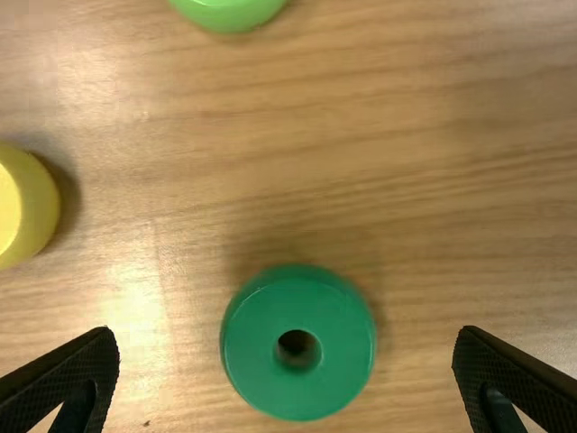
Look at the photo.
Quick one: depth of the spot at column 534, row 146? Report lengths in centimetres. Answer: About 13.5 centimetres.
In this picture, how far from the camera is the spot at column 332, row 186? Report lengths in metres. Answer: 0.140 metres, roughly.
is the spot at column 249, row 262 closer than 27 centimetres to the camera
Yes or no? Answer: Yes.
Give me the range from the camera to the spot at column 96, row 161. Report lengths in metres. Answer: Around 0.143 metres.
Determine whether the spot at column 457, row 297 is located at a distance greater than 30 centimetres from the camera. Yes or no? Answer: No.
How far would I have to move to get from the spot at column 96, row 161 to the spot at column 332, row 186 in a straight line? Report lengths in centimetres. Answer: Straight line: 9.7 centimetres.
